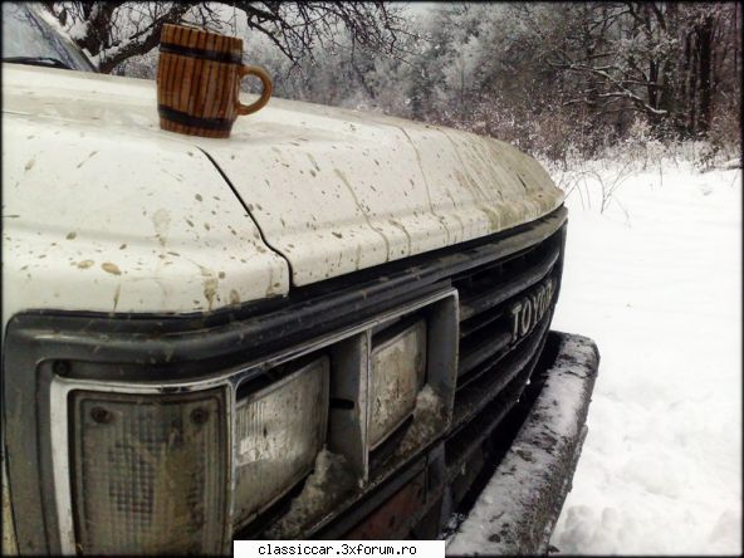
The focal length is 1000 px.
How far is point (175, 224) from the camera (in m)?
0.920
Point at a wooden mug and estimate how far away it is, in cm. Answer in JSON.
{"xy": [202, 82], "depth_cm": 103.3}
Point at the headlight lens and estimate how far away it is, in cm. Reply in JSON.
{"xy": [279, 436], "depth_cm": 101.7}
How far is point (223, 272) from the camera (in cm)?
91.3
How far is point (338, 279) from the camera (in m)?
1.023
